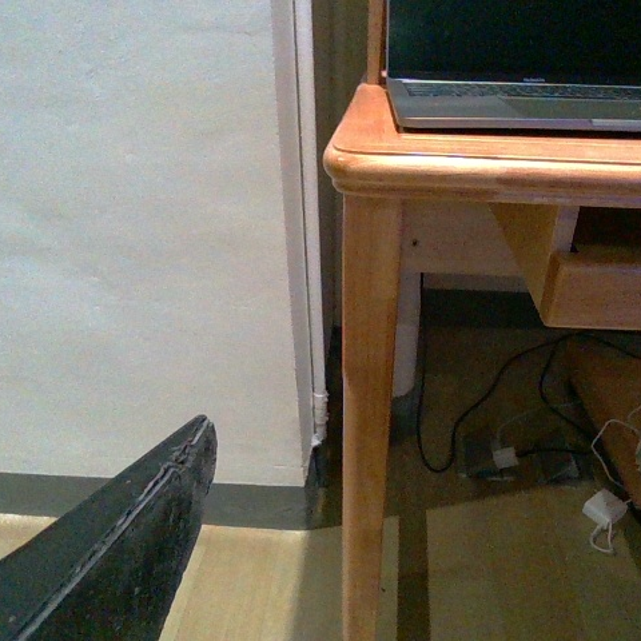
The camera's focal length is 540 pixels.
Does the end effector have to travel left to line up with the desk leg at (371, 219)?
[A] No
[B] Yes
=> B
tcp to the desk leg at (371, 219) along the approach axis, how far
[A] 24.6 cm
[B] 13.2 cm
[C] 7.0 cm
=> A
